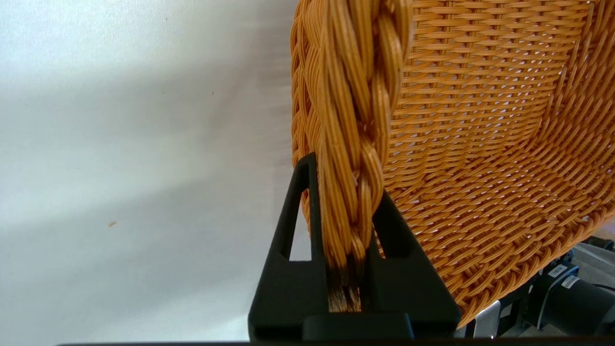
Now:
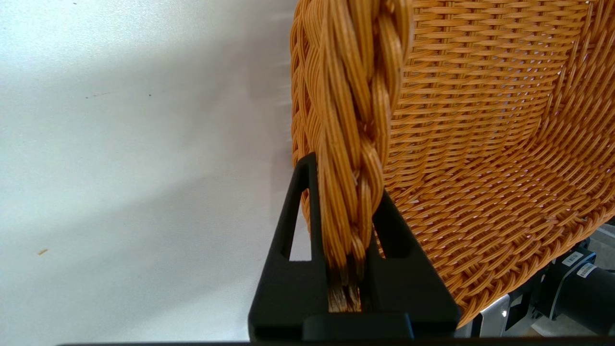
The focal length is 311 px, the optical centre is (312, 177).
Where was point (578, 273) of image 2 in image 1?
[563, 284]
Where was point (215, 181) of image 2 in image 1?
[255, 173]
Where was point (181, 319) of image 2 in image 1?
[215, 299]
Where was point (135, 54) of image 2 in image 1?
[204, 61]
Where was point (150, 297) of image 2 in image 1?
[192, 276]
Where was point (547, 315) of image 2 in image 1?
[534, 325]
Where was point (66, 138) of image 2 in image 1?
[143, 128]
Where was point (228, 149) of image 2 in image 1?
[268, 146]
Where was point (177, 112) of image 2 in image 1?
[230, 111]
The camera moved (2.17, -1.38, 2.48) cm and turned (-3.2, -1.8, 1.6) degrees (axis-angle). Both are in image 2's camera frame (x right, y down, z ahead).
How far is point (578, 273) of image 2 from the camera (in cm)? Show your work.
Same point in image 1: (563, 284)
Lens distortion: small
Corrected for the turn = (563, 284) rotated by (3.2, 1.8, -1.6) degrees = (578, 260)
Disparity in y = 260 - 273 = -13 px
Pixels from centre = 260 - 177 = 83 px
Depth = (focal length * move down - pixels from centre * move ahead) / disparity = (311 * (-1.38) - 83 * 2.48) / (-13) = (-429.18 - 205.84) / (-13) = -635.02 / (-13) = 48.8 cm
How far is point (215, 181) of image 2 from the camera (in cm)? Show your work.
Same point in image 1: (255, 173)
Lens distortion: small
Corrected for the turn = (255, 173) rotated by (3.2, 1.8, -1.6) degrees = (265, 157)
Disparity in x = 265 - 215 = 50 px
Pixels from centre = 265 - 312 = -47 px
Depth = (focal length * move right - pixels from centre * move ahead) / disparity = (311 * 2.17 - (-47) * 2.48) / 50 = (674.87 - (-116.56)) / 50 = 791.43 / 50 = 15.8 cm
